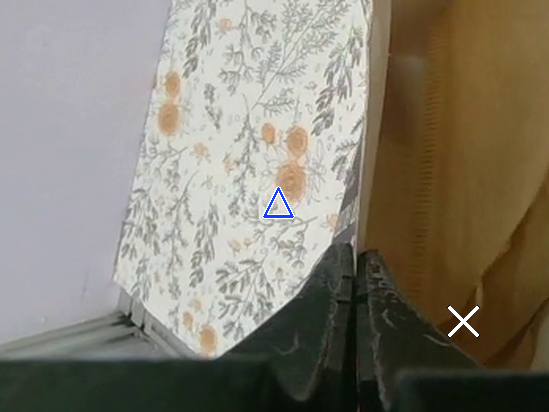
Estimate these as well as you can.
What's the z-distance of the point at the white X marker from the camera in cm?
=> Approximately 14.1 centimeters.
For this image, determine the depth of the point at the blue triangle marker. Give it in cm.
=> Approximately 62.5 centimeters.
